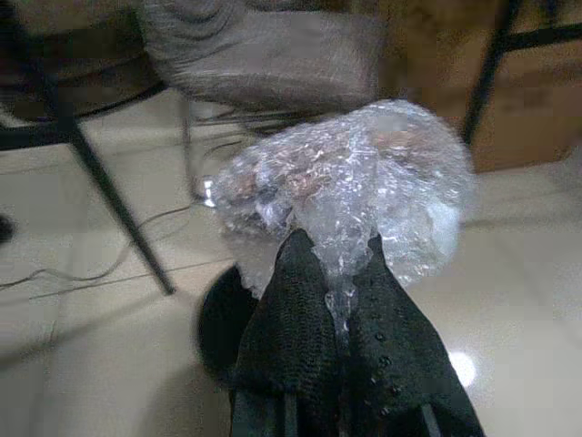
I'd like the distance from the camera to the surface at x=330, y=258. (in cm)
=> approx. 7.5 cm
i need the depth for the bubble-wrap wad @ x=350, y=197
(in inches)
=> approx. 3.6 in
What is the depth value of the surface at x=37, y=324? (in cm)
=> approx. 84.5 cm
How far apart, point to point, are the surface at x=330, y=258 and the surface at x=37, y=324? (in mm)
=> approx. 1001 mm
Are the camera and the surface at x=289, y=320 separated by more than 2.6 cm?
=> yes
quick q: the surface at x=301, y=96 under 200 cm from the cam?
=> yes
